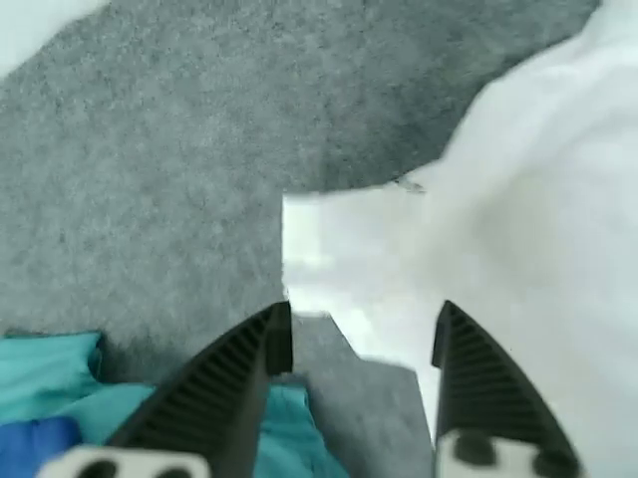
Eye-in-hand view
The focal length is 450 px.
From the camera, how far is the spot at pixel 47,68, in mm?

Roughly 298 mm.

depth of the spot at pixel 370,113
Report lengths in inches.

I'd estimate 9.6 in.

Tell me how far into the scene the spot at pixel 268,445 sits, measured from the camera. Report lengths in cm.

Its depth is about 20.3 cm.

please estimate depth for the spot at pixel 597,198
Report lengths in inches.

That's 8.2 in.

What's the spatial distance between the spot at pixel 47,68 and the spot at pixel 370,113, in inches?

Just about 8.6 in.

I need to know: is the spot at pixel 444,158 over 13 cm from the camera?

Yes

